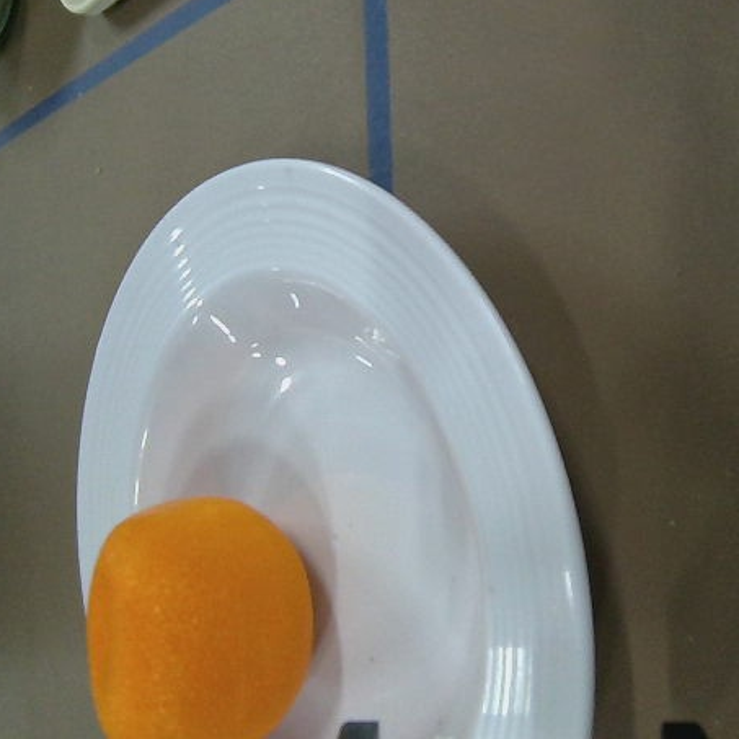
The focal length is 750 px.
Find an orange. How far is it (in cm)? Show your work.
Position in the image: (199, 632)
Edges: (88, 618), (312, 618)
Size in the image = 312 − 88 = 224 px
Actual size ≈ 6.0 cm
Depth = focal length × actual size / size in the image = 750 × 6.0 / 224 = 20.1 cm
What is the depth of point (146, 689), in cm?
18.7
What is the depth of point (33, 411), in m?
0.412
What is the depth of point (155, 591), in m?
0.192
